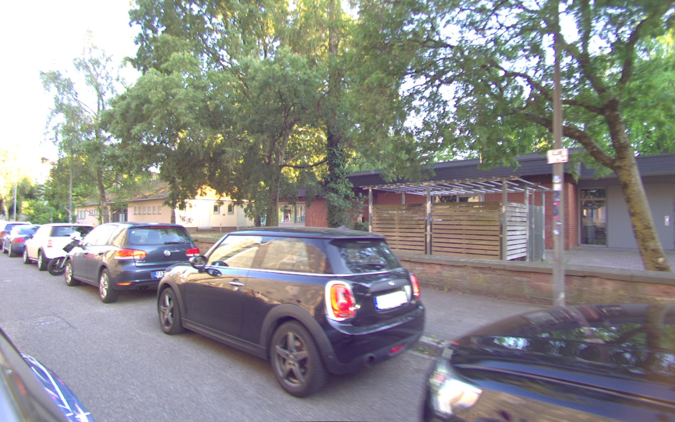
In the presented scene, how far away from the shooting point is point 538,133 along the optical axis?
9.61m

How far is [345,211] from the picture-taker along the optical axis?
13179 mm

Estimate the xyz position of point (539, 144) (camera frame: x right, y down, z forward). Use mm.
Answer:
(5427, -1655, 9179)

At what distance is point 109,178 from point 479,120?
97.6 ft

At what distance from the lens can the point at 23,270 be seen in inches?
430

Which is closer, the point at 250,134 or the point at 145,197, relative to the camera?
the point at 250,134

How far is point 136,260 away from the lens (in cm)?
629

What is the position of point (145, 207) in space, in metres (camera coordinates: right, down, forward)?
(-19.22, -0.22, 36.06)

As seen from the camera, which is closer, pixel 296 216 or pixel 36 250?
pixel 36 250

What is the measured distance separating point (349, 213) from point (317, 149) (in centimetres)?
861

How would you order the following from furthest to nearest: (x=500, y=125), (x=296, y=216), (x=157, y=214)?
1. (x=157, y=214)
2. (x=296, y=216)
3. (x=500, y=125)

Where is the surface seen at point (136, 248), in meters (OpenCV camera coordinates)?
(-3.51, 0.67, 6.30)

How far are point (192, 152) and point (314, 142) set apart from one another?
11.4 meters

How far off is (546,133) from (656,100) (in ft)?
6.70

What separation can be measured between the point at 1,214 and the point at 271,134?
81513mm

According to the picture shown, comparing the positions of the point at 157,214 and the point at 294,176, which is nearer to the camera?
the point at 294,176

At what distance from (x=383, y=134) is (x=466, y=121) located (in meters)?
2.06

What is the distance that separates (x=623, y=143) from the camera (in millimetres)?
6318

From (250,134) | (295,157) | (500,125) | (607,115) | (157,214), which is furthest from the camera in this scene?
(157,214)

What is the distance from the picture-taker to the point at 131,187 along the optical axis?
29058 millimetres

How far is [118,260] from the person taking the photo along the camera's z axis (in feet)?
20.3

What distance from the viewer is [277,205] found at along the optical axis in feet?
59.2

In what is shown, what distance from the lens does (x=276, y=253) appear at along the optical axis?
5380 millimetres
